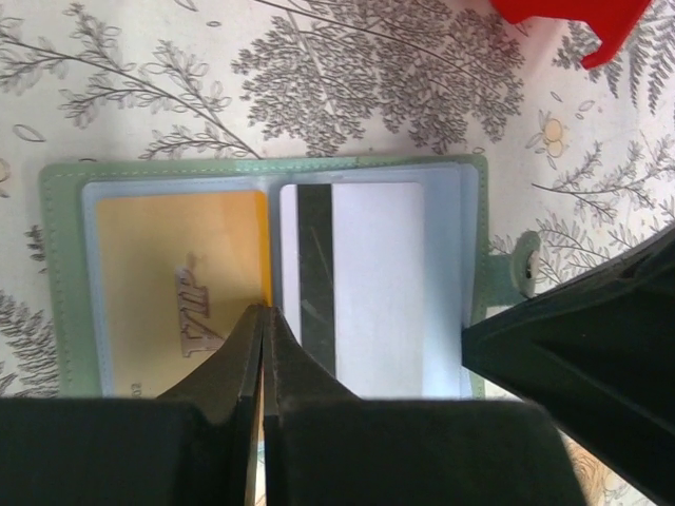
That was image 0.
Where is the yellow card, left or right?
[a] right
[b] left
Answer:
b
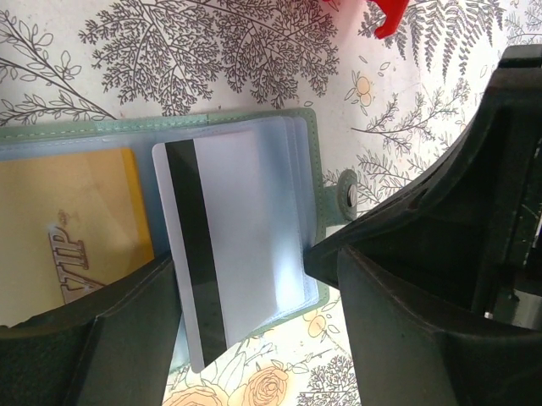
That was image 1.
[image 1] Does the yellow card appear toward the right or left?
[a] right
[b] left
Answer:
b
